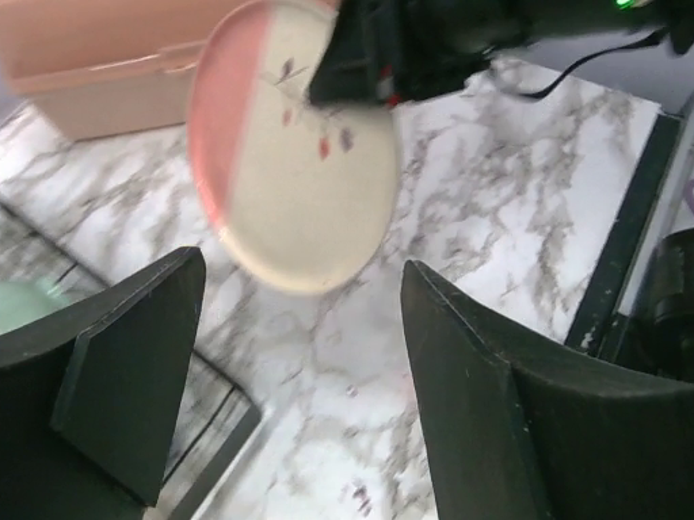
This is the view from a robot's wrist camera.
The beige-pink round ceramic plate located at (297, 179) is located 244 mm from the end effector's fingertips.
